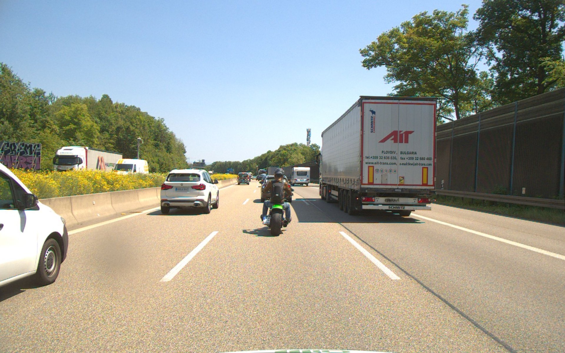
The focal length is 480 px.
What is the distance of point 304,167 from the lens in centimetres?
6605

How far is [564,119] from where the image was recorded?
19415mm

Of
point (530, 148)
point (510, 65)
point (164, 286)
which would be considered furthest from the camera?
point (510, 65)

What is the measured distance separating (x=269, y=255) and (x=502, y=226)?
29.4ft

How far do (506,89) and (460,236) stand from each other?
44191mm

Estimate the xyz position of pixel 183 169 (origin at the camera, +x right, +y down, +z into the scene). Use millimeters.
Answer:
(-3879, -155, 17771)

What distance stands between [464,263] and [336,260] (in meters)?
2.24

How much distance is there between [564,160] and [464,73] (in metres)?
35.0

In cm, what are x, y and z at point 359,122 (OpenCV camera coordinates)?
(252, -170, 1649)

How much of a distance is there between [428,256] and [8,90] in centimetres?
7750

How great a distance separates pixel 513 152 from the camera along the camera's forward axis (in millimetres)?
23413

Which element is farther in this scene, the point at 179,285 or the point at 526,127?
the point at 526,127

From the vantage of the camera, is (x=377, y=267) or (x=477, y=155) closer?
(x=377, y=267)

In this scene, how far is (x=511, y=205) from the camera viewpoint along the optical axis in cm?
2151

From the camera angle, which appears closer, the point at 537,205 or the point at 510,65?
the point at 537,205

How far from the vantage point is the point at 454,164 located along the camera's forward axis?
30.6m

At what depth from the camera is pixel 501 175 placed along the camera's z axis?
24377 millimetres

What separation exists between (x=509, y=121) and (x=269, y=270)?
66.6 ft

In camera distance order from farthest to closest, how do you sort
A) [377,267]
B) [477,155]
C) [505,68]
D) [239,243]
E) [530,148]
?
1. [505,68]
2. [477,155]
3. [530,148]
4. [239,243]
5. [377,267]

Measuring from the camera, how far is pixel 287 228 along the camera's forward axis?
12660 millimetres

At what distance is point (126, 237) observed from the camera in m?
11.5

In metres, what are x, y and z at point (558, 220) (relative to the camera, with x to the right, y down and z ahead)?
(9.33, 1.52, 16.31)

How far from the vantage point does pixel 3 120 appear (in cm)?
6727
